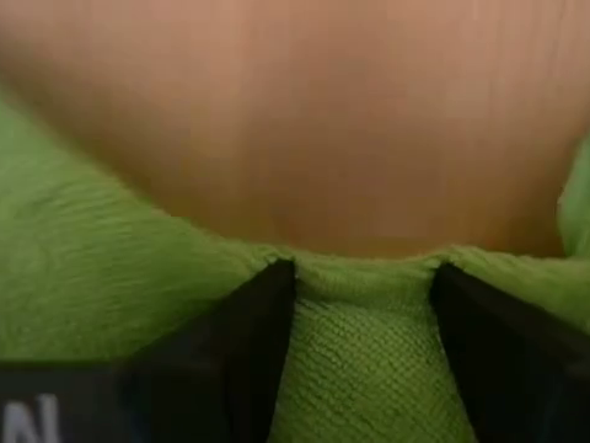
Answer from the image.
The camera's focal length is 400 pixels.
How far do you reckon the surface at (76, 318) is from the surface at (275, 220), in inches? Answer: 2.2
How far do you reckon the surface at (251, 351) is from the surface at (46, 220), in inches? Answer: 2.3
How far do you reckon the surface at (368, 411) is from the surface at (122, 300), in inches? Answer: 2.5
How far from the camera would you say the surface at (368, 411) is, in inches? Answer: 3.7
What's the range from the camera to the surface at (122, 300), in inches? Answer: 3.8
